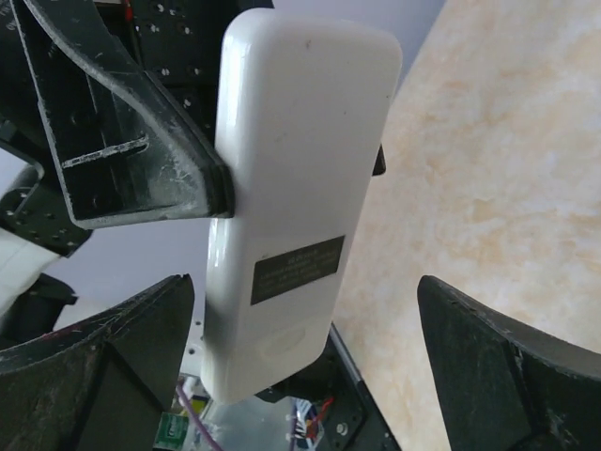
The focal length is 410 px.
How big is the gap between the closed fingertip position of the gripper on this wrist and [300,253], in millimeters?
21

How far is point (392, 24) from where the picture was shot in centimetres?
69.9

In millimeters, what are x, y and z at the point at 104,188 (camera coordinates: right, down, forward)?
(-73, -14, 153)

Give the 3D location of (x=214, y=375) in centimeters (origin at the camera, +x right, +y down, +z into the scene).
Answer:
(-2.8, 4.9, 13.4)

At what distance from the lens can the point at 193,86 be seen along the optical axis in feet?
0.598

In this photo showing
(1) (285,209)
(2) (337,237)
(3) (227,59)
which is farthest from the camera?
(2) (337,237)

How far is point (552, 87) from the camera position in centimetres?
39.0

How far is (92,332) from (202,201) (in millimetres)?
39

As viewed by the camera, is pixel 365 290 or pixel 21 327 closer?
pixel 21 327

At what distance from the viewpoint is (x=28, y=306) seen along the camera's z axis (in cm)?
42.8

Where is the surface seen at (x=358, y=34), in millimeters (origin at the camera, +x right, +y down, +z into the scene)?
(16, -52, 109)

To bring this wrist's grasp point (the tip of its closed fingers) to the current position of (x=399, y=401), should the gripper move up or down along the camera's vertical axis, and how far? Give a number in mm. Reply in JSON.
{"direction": "down", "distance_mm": 165}

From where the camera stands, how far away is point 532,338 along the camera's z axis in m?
0.086

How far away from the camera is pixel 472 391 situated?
9.6 centimetres

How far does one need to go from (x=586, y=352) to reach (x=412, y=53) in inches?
28.91

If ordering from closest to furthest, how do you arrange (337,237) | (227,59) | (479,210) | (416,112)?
(227,59)
(337,237)
(479,210)
(416,112)

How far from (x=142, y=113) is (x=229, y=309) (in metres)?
0.062

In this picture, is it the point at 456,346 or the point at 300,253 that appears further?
the point at 300,253

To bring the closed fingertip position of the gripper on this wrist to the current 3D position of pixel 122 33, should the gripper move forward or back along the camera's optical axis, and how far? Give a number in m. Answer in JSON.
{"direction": "forward", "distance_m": 0.023}

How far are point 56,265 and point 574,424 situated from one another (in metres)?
0.797

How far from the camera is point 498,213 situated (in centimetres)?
39.5

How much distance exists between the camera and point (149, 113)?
113 mm

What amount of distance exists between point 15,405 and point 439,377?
4.17 inches

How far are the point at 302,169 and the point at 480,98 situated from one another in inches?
17.74

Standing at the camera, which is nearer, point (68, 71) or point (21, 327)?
point (68, 71)

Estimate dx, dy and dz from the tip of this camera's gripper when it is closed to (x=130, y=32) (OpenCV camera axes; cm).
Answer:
(-7.0, -10.0, 1.8)

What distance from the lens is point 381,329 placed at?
0.494 meters
